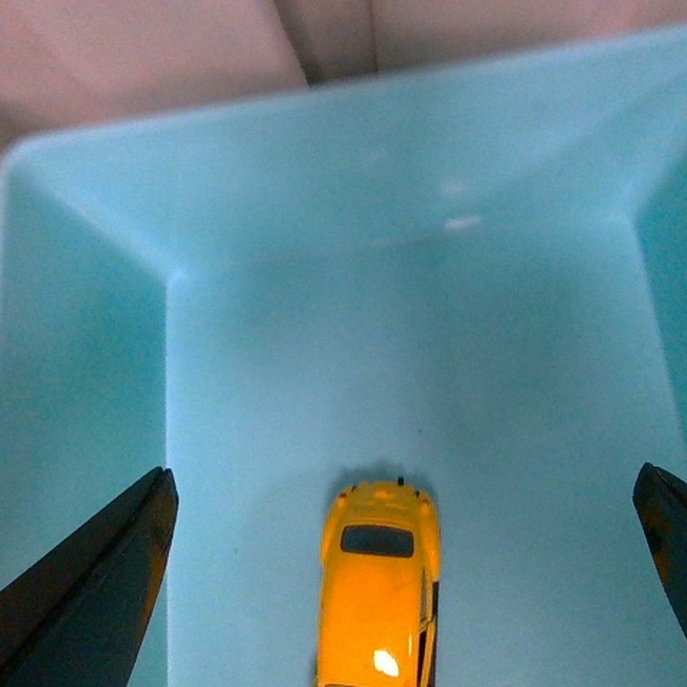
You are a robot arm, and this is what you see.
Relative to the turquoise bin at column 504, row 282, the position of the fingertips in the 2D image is lower.
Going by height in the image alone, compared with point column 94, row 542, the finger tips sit higher.
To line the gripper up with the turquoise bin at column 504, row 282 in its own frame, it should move 62 millimetres to the right and 32 millimetres down.
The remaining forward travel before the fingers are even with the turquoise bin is 160 millimetres.
